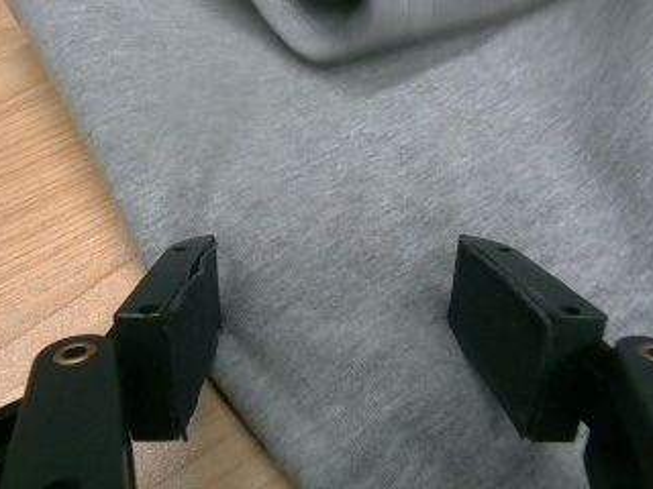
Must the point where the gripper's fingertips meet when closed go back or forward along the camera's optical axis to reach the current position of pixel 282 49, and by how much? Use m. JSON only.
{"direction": "forward", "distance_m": 0.030}

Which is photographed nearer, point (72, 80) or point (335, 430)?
point (335, 430)

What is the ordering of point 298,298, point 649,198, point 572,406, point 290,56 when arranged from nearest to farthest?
point 572,406
point 298,298
point 649,198
point 290,56

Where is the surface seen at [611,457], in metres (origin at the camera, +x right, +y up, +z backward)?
(0.039, -0.029, -0.063)

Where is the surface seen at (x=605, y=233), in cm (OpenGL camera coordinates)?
(6.4, 0.3, -10.8)

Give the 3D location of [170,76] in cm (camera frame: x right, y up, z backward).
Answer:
(-4.6, 4.9, -12.6)

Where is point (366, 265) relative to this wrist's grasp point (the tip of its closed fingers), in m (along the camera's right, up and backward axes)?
(0.008, 0.003, 0.016)

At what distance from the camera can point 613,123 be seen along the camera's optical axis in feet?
0.430

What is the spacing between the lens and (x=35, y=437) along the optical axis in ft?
0.160

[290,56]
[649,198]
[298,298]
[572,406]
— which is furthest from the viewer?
[290,56]

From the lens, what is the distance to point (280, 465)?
0.080m

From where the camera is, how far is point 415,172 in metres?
0.114

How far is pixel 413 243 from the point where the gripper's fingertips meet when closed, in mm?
24

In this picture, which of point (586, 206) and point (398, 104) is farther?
point (398, 104)

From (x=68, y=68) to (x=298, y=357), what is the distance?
10.3 centimetres

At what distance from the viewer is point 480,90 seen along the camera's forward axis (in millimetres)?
141

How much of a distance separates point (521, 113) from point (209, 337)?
11.0cm

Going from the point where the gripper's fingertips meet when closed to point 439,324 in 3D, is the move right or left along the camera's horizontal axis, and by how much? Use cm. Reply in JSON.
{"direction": "right", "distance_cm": 2.3}

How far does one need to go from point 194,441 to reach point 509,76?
0.460 feet

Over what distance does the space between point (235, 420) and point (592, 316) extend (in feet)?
0.215

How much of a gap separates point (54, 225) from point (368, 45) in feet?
0.357

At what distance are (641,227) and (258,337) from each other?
93 millimetres

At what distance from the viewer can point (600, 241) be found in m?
0.107

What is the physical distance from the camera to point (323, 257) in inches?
3.84

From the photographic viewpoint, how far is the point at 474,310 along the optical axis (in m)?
0.087

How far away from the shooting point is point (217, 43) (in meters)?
0.142
